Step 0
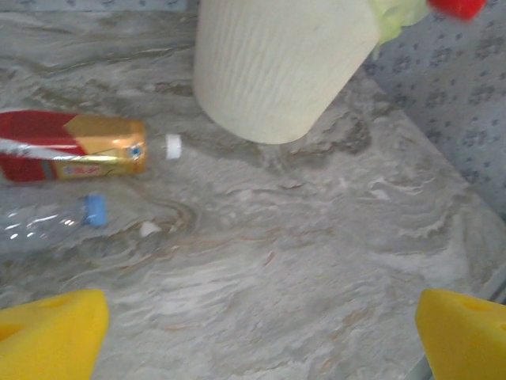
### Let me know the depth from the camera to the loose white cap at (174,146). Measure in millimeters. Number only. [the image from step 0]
374

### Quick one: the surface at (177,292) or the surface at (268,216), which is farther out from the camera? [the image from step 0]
surface at (268,216)

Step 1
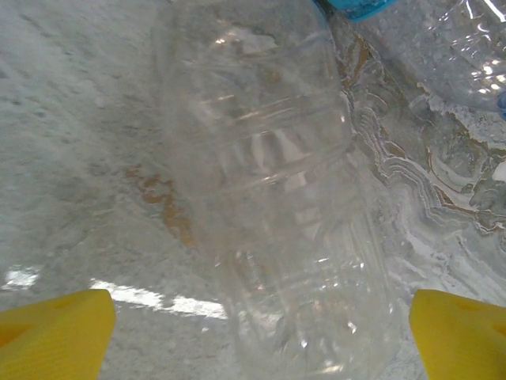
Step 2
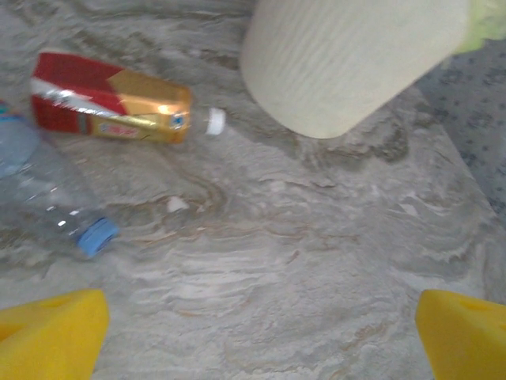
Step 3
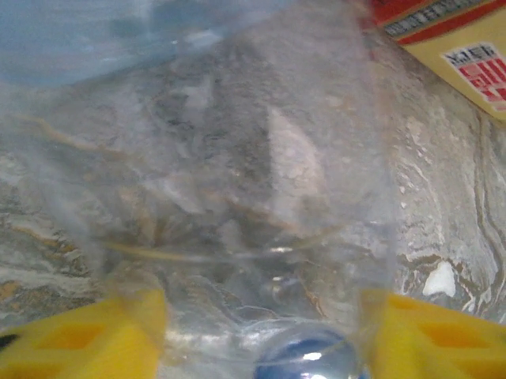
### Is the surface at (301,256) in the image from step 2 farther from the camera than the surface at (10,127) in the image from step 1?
Yes.

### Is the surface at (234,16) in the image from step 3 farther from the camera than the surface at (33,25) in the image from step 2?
No.

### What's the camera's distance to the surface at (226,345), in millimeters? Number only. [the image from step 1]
160

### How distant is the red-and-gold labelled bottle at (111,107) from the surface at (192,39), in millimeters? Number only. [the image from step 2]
219

